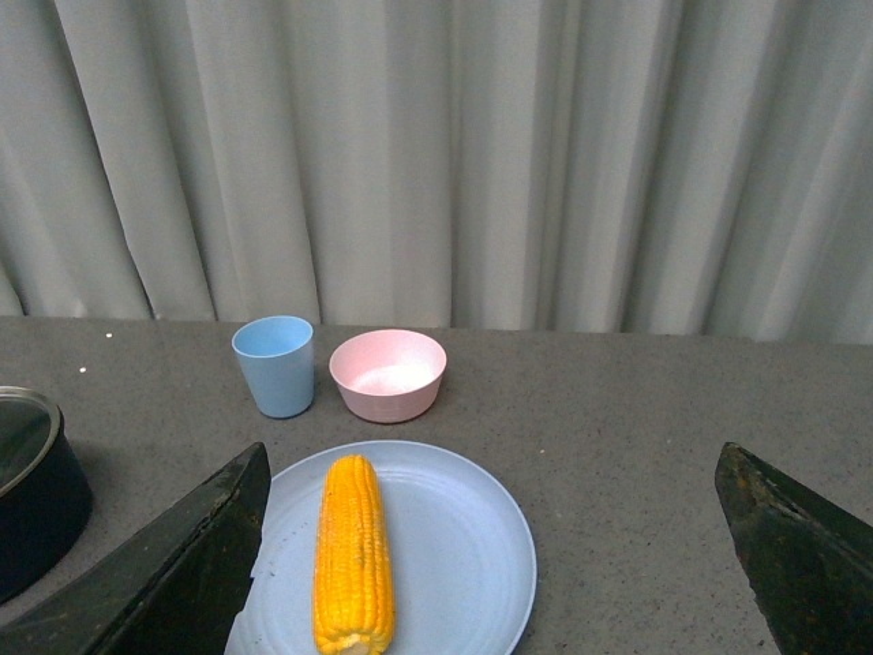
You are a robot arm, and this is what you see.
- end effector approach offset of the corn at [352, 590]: 132 mm.
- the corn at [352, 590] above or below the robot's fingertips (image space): Below.
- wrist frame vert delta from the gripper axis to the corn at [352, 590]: 231 mm down.
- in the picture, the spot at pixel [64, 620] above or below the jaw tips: Below.
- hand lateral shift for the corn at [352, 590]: 60 mm left.
